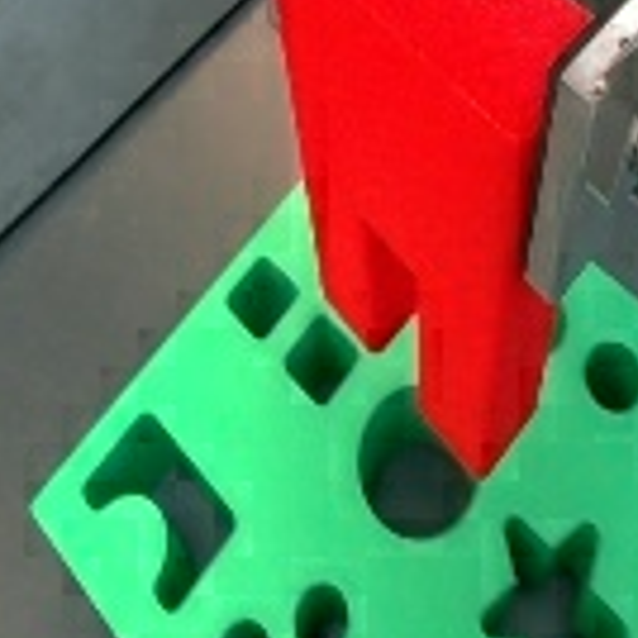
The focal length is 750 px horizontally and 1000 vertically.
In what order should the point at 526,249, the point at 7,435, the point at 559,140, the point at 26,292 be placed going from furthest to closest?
the point at 26,292, the point at 7,435, the point at 526,249, the point at 559,140

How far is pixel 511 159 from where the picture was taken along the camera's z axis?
4.36 inches

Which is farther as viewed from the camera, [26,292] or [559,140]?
[26,292]

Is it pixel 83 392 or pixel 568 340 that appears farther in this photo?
pixel 83 392

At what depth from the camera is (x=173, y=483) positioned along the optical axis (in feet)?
1.244

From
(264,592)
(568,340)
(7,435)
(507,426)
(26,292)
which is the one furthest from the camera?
(26,292)

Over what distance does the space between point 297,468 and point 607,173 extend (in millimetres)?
232

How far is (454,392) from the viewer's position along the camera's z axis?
17.3cm

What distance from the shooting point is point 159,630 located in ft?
1.004

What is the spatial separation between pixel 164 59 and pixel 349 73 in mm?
369

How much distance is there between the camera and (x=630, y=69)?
9.7 cm

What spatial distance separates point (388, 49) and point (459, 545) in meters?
0.212

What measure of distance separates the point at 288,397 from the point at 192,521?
7.5 cm

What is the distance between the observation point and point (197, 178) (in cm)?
45.0

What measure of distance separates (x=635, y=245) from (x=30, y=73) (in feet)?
1.177

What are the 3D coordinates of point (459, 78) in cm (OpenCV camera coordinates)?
(2.2, -2.8, 11.3)

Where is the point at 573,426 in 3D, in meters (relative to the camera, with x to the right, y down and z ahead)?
(0.110, 0.035, 0.315)

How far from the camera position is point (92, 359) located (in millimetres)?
412

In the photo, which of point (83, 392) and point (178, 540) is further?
point (83, 392)

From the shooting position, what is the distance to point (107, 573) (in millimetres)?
317

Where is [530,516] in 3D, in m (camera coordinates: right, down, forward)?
(0.087, 0.061, 0.303)

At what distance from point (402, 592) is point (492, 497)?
0.048 meters

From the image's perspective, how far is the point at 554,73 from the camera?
0.108m
